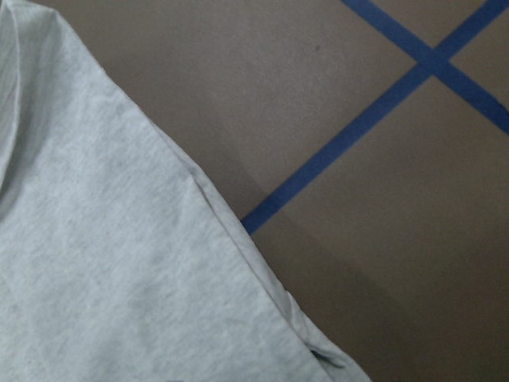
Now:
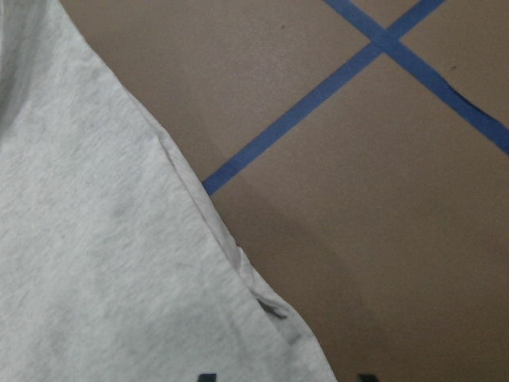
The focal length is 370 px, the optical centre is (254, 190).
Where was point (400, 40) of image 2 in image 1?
[450, 61]
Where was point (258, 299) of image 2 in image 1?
[314, 352]
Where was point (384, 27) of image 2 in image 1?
[431, 47]
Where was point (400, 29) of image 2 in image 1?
[448, 48]
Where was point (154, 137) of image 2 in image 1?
[188, 177]
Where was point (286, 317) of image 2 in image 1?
[344, 367]
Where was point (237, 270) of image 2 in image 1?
[290, 322]
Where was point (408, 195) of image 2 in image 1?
[468, 234]
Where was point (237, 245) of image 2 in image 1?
[285, 290]
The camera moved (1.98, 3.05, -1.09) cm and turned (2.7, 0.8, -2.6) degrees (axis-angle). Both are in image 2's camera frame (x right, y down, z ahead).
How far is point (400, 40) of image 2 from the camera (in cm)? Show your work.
In image 1: (450, 61)
Lens distortion: small
Corrected for the turn = (450, 61) rotated by (-2.7, -0.8, 2.6) degrees = (446, 90)
Parallax in y = 90 − 40 = 50 px
Pixels from centre = 90 − 190 = -100 px
Depth = (focal length × move down − pixels from centre × move ahead) / parallax = (370 × 3.05 − (-100) × (-1.09)) / 50 = (1128.5 − 109) / 50 = 1019.5 / 50 = 20.4 cm
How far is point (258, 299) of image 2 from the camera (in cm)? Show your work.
In image 1: (314, 352)
Lens distortion: small
Corrected for the turn = (314, 352) rotated by (-2.7, -0.8, 2.6) degrees = (302, 375)
Parallax in y = 375 − 299 = 76 px
Pixels from centre = 375 − 190 = 185 px
Depth = (focal length × move down − pixels from centre × move ahead) / parallax = (370 × 3.05 − 185 × (-1.09)) / 76 = (1128.5 − (-201.65)) / 76 = 1330.15 / 76 = 17.5 cm
